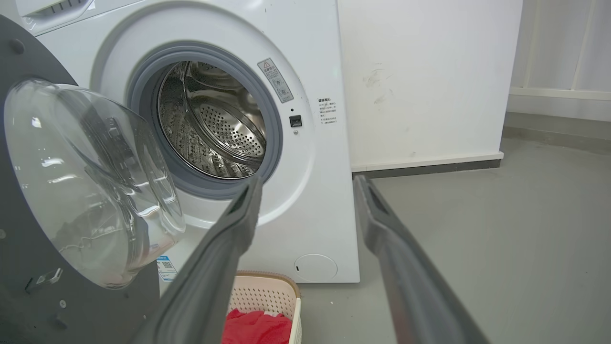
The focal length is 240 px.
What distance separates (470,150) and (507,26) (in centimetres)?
48.2

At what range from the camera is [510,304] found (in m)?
0.54

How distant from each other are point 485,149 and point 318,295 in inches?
37.64

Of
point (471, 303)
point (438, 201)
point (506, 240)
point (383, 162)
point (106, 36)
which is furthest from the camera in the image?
point (383, 162)

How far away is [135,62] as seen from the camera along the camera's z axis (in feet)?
1.49

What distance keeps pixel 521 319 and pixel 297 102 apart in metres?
0.69

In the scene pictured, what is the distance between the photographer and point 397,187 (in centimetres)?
105.4

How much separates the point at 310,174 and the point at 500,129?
3.202 feet

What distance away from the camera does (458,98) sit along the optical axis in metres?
0.94

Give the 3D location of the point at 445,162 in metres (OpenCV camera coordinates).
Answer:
(0.643, -0.033, 1.055)

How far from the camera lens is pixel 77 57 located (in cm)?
44.3

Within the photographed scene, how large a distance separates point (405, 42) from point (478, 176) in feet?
2.13

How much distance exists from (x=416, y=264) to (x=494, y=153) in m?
1.26

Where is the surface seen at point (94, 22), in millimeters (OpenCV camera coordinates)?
(-379, -268, 411)

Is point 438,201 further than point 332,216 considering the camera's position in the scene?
Yes

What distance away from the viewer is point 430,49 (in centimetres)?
87.8

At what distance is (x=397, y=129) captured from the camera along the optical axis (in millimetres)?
1027

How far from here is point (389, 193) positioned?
1.02 meters

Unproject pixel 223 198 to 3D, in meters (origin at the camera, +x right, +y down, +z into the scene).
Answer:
(-0.193, 0.071, 0.573)

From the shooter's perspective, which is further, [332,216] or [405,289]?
[332,216]

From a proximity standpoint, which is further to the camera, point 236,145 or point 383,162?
point 383,162

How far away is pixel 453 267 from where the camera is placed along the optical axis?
657 millimetres

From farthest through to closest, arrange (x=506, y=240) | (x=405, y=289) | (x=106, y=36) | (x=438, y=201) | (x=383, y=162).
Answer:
(x=383, y=162) → (x=438, y=201) → (x=506, y=240) → (x=106, y=36) → (x=405, y=289)
